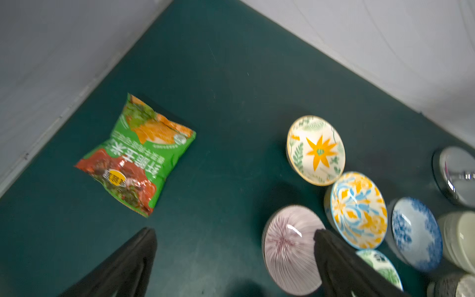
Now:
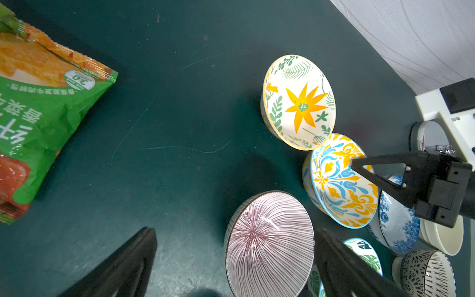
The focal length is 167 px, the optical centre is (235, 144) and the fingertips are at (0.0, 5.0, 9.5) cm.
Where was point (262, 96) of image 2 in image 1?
[287, 143]
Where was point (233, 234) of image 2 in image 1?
[267, 238]
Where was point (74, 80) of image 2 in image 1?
[177, 139]
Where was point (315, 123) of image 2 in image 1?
[329, 165]
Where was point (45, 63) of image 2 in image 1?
[166, 132]
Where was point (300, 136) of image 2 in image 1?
[317, 173]
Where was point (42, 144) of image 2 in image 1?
[162, 175]
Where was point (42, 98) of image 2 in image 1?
[165, 151]
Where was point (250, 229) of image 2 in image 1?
[280, 236]
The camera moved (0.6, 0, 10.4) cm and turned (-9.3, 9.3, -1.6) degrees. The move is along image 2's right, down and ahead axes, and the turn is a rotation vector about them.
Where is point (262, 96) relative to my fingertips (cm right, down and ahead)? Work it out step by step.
Match in image 1: (287, 143)
Lens distortion: small, but non-square pixels can throw off triangulation
Depth by eye: about 20.4 cm
Right of the camera: about 3.4 cm
Down from the camera: about -5.5 cm
Offset = (right, down, depth) - fingertips = (3.4, -5.5, 20.4) - (0.0, 5.0, 9.5) = (3.4, -10.5, 10.9) cm
Between the fingers? no
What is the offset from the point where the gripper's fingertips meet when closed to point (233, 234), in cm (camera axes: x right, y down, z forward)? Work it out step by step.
Match in image 1: (267, 238)
Lens distortion: small
Corrected for the turn = (267, 238) rotated by (9.3, -9.3, 1.6) degrees = (236, 204)
Parallax in y = 204 - 234 = -30 px
Pixels from centre = 204 - 144 = 60 px
Depth = (focal length * move down - pixels from centre * move ahead) / parallax = (167 * 0 - 60 * 10.4) / (-30) = (0 - 624) / (-30) = -624 / (-30) = 20.8 cm
Right of the camera: about -0.2 cm
Down from the camera: about 10.6 cm
Offset = (right, down, depth) - fingertips = (-0.2, 10.6, 20.8) - (0.0, 5.0, 9.5) = (-0.2, 5.6, 11.3) cm
Between the fingers? no
